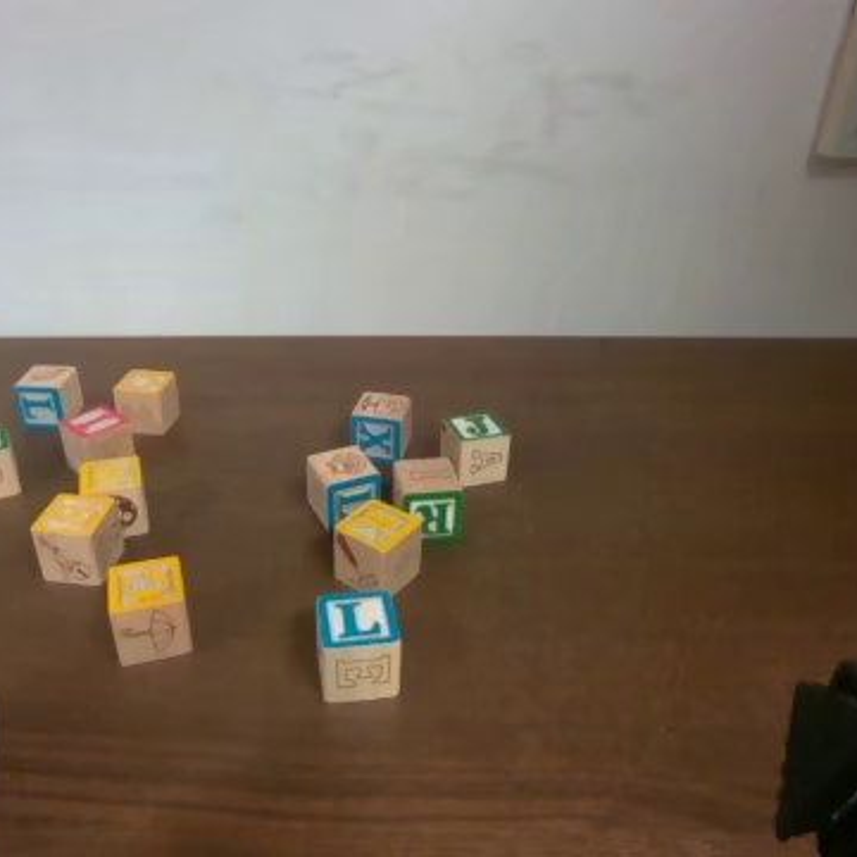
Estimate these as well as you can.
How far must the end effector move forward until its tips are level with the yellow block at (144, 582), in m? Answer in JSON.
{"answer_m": 0.198}
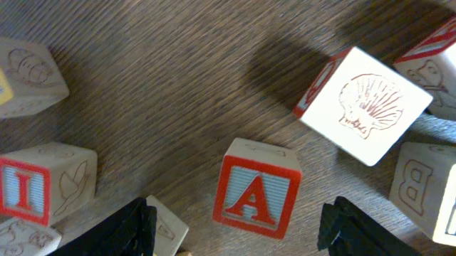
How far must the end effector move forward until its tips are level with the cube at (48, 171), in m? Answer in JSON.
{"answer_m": 0.015}
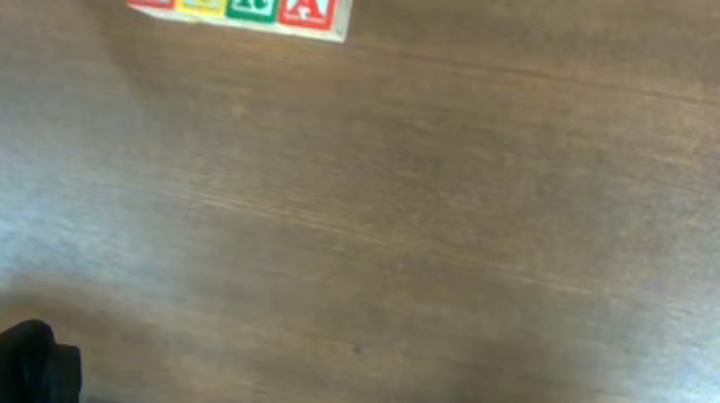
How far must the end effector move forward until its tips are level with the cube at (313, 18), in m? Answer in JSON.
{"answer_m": 0.258}
